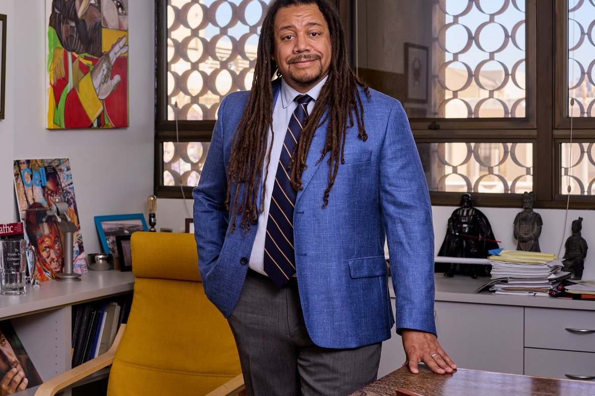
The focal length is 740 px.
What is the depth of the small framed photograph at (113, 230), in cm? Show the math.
Edge pixels: (96, 229), (148, 229)
Real span ≈ 24.6 cm
Span in pixels = 148 − 96 = 52 px
Distance from the camera = focal length × real span ÷ span in pixels = 740 × 24.6 ÷ 52 = 350.1 cm
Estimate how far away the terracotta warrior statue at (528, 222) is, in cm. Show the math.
Edge pixels: (530, 192), (525, 251)
Real span ≈ 24.9 cm
Span in pixels = √((530 − 525)² + (251 − 192)²) = 59 px
Distance from the camera = focal length × real span ÷ span in pixels = 740 × 24.9 ÷ 59 = 312.3 cm
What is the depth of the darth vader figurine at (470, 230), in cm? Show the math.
Edge pixels: (469, 194), (445, 275)
Real span ≈ 37.0 cm
Span in pixels = √((469 − 445)² + (275 − 194)²) = 84 px
Distance from the camera = focal length × real span ÷ span in pixels = 740 × 37.0 ÷ 84 = 326.0 cm
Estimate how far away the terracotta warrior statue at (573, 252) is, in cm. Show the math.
Edge pixels: (580, 217), (574, 279)
Real span ≈ 25.2 cm
Span in pixels = √((580 − 574)² + (279 − 217)²) = 62 px
Distance from the camera = focal length × real span ÷ span in pixels = 740 × 25.2 ÷ 62 = 300.8 cm
